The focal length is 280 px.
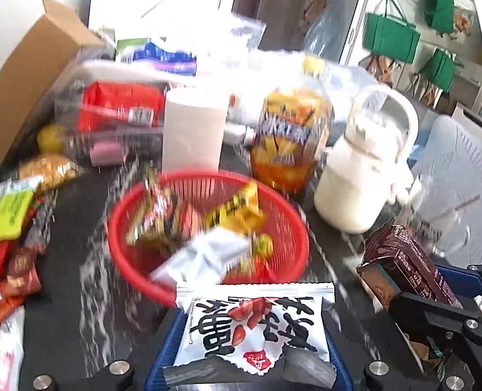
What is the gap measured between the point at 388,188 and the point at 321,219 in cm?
10.6

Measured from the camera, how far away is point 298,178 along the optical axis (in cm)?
39.1

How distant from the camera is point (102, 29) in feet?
1.829

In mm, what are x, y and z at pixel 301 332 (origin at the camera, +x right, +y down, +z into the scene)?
(22, 49, 89)

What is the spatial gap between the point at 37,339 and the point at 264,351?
0.208 m

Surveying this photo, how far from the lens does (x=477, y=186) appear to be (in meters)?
0.497

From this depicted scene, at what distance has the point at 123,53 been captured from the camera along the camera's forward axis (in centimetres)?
52.4

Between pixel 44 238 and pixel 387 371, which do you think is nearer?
pixel 387 371

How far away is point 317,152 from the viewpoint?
0.376 meters

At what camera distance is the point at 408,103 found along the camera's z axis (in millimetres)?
263

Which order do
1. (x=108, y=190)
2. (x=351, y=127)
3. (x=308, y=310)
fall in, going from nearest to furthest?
1. (x=308, y=310)
2. (x=351, y=127)
3. (x=108, y=190)

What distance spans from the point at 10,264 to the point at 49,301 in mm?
60

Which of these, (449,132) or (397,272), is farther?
(449,132)

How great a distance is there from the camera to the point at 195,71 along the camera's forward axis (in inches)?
20.95

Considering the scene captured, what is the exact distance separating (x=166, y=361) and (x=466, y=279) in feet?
0.598

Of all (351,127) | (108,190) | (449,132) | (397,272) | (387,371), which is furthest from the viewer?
(449,132)

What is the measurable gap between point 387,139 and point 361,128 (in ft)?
0.112

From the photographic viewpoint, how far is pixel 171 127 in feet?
1.014

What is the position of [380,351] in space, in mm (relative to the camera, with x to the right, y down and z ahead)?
(141, 149, 214)

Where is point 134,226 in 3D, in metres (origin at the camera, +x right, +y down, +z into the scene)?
(-0.091, 0.024, 0.221)

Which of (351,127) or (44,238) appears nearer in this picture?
(44,238)

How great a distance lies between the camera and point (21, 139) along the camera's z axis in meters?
0.339

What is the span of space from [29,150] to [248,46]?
0.531m
